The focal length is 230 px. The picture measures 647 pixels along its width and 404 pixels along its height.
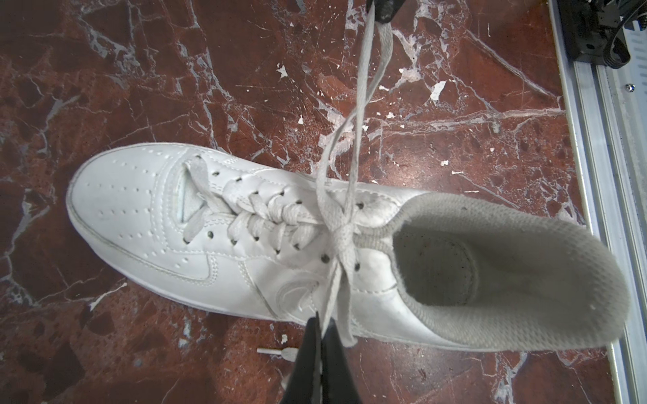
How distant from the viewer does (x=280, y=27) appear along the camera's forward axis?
227mm

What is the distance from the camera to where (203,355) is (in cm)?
16.6

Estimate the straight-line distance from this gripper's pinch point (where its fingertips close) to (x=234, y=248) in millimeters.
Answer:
58

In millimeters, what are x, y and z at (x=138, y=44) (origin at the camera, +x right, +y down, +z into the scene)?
(-167, -132, 205)

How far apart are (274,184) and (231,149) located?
0.310 feet

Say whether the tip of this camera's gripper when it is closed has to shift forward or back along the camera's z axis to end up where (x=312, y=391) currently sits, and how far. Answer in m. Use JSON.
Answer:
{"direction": "back", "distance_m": 0.034}

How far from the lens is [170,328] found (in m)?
0.167

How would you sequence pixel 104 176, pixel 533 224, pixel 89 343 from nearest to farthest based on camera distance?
pixel 533 224
pixel 104 176
pixel 89 343

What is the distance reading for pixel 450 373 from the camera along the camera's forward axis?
0.606 ft

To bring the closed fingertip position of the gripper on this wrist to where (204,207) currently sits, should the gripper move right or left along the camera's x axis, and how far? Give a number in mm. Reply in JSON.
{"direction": "left", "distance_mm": 63}

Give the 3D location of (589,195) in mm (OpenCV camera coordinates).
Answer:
(274, -5, 232)

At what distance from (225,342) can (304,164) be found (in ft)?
0.474

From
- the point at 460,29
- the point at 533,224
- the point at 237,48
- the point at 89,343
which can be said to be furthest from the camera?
the point at 460,29

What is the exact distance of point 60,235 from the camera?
17.0 cm

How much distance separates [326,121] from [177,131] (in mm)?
130

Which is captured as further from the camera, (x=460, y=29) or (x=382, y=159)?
(x=460, y=29)

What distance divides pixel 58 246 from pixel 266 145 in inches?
6.64

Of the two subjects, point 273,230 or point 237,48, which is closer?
point 273,230

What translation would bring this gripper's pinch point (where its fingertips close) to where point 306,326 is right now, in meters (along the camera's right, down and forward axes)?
(-0.005, -0.006, -0.008)

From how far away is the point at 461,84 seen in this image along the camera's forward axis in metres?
0.240

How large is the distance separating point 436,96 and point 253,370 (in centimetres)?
28.4

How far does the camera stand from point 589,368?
19.9 cm

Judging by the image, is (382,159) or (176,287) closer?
(176,287)

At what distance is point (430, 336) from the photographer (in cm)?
10.0

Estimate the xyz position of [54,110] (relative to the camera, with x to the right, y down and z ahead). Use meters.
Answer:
(-0.219, -0.069, 0.186)

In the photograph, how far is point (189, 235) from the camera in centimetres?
12.3

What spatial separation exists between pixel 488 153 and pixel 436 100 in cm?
7.2
